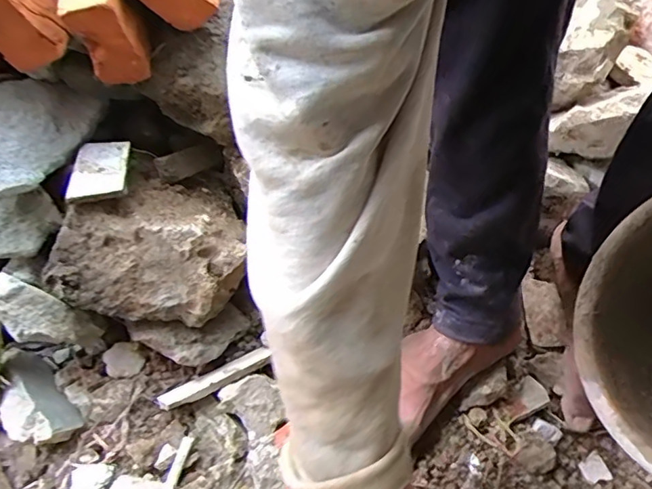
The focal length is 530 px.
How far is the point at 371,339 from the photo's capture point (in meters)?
0.306

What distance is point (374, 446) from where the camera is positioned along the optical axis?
326 mm

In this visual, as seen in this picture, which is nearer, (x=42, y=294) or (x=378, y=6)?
(x=378, y=6)

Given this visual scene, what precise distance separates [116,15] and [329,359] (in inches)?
11.96

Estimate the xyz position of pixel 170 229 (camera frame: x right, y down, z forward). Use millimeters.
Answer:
(-134, -13, 469)

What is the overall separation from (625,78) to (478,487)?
535 mm

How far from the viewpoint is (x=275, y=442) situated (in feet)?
1.522

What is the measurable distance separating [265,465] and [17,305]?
0.236m

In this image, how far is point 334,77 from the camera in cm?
23.9

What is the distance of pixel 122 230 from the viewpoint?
46.5 centimetres

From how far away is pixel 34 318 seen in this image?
1.439 feet

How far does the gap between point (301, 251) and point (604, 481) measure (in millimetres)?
458

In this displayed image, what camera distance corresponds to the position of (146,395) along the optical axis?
0.504 m

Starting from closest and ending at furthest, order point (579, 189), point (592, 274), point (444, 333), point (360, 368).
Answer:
point (360, 368) → point (592, 274) → point (444, 333) → point (579, 189)

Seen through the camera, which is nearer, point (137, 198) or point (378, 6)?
point (378, 6)

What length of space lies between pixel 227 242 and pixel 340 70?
280 mm

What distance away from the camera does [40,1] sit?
428 millimetres

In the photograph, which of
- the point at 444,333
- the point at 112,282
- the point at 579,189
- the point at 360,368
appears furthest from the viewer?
the point at 579,189

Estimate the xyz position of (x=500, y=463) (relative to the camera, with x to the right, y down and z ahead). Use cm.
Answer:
(17.2, 21.6, 51.2)

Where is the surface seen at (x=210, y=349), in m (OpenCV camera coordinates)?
(-0.108, 0.099, 0.504)

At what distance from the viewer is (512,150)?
425 millimetres

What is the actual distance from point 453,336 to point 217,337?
0.750ft

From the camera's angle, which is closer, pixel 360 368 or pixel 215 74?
pixel 360 368
